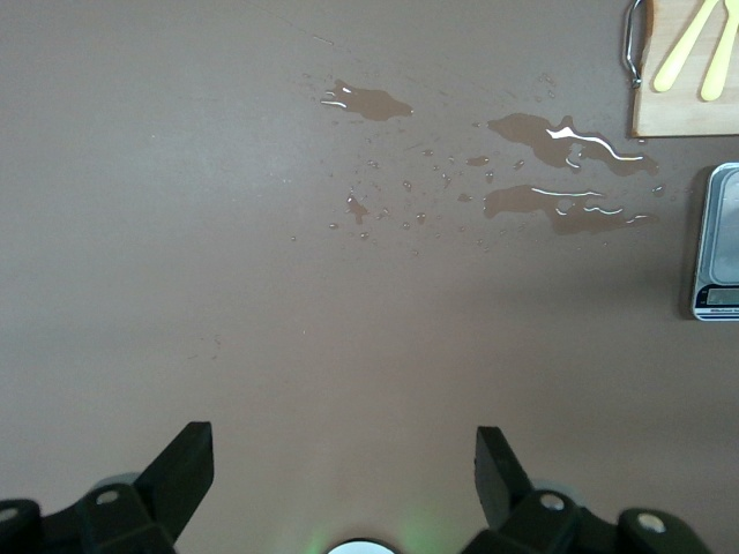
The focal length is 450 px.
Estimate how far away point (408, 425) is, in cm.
66.3
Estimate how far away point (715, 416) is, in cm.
63.9
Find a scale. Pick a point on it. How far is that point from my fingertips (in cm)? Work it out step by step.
Where the fingertips would meet: pixel (345, 451), depth ≈ 16.4 cm
Scale: pixel (717, 270), depth ≈ 55.8 cm
Forward = object depth - fingertip depth = 55.8 - 16.4 = 39.4 cm
Right of the fingertips ≈ 44.3 cm
Down from the fingertips ≈ -7.6 cm
Total distance = sqrt(forward^2 + right^2 + down^2) = sqrt(39.4^2 + 44.3^2 + (-7.6)^2) = 59.8 cm
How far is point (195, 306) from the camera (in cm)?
63.6
